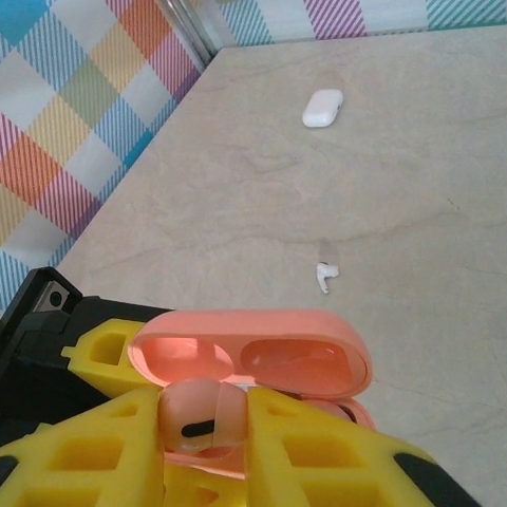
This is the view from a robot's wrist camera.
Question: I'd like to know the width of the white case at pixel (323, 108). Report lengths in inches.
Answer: about 1.7 in

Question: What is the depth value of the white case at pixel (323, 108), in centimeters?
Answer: about 54.1 cm

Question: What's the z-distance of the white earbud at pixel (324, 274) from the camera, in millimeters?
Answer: about 427 mm

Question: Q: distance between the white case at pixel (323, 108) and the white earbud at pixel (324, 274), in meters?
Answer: about 0.243 m

